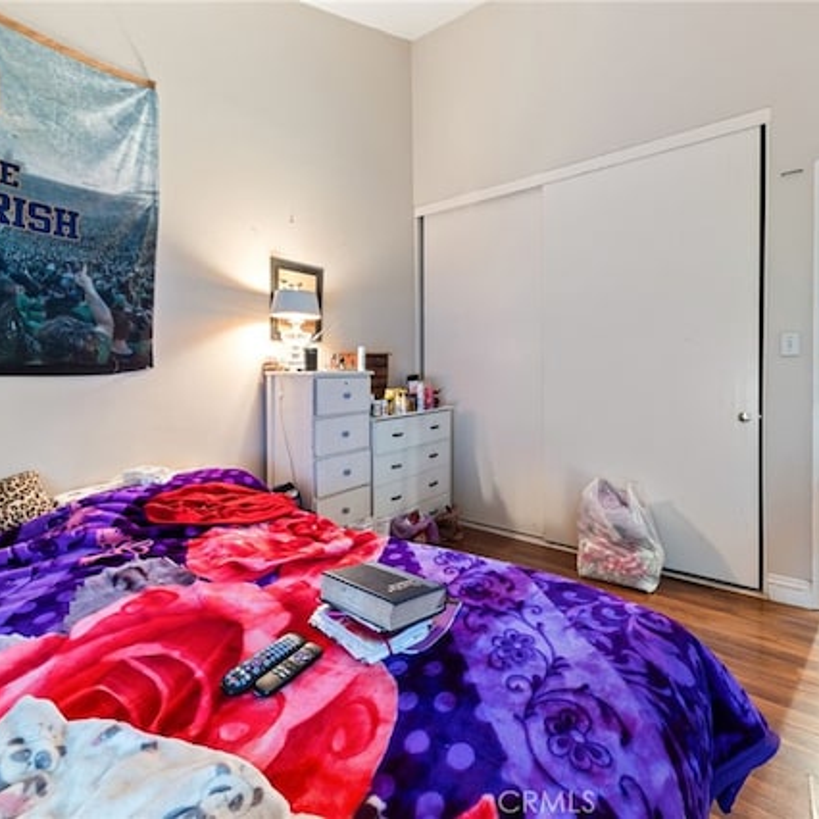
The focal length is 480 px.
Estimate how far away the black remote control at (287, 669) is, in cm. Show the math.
Edge pixels: (255, 695), (320, 646)
Physical size across the view ≈ 14.5 cm
Size in the image = √((320 - 255)² + (695 - 646)²) = 81 px
Distance = focal length × physical size / size in the image = 480 × 14.5 / 81 = 85.9 cm
